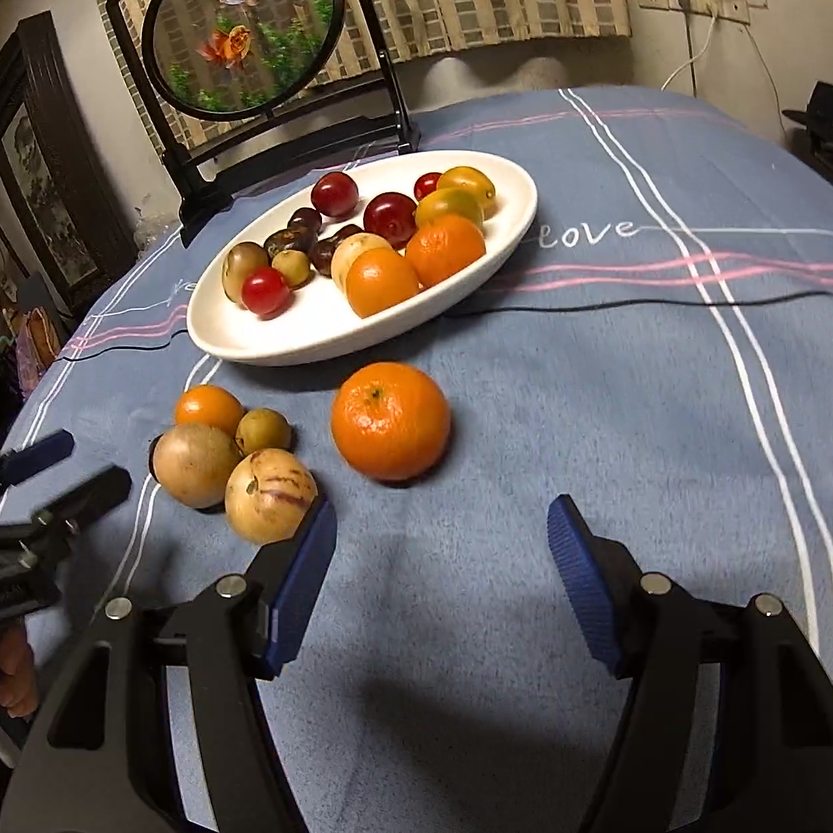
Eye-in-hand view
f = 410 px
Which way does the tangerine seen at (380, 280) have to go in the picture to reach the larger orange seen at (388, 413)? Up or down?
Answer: down
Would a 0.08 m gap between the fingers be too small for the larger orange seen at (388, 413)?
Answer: no
